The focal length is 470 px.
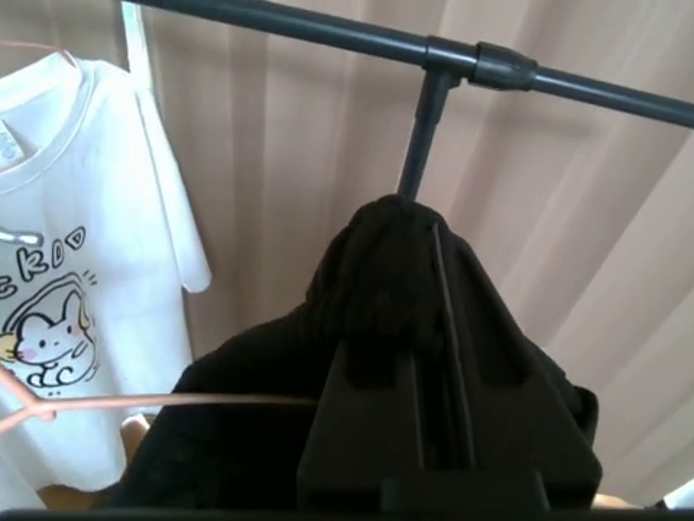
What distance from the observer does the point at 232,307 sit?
1.04 m

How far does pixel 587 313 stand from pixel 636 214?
0.24 metres

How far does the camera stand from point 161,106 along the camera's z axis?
27.71 inches

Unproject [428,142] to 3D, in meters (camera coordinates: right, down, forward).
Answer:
(0.074, -0.108, 0.422)

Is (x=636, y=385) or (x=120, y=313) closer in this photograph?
(x=120, y=313)

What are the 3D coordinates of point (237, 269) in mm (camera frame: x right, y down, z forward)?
(-218, 18, 957)

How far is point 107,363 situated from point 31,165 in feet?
1.25

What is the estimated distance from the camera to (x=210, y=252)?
929 millimetres

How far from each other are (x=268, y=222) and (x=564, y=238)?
511 millimetres

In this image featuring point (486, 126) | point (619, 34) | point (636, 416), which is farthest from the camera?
point (636, 416)

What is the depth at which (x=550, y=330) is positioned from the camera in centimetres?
93.0

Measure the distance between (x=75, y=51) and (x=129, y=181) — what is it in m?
0.19

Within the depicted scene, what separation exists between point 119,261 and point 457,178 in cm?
53.5

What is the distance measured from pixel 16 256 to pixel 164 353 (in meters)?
0.38

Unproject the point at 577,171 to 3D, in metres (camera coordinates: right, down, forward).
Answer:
(0.355, -0.138, 0.695)

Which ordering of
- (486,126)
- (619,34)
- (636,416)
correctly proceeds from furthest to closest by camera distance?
(636,416)
(486,126)
(619,34)

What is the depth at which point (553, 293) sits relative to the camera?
86.4cm

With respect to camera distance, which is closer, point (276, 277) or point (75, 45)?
point (75, 45)

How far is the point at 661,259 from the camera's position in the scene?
30.53 inches

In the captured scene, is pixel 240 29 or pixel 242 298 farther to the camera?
pixel 242 298

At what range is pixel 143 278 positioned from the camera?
76.5 cm

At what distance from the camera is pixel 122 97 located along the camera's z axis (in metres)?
0.59

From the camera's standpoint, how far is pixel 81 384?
731 mm
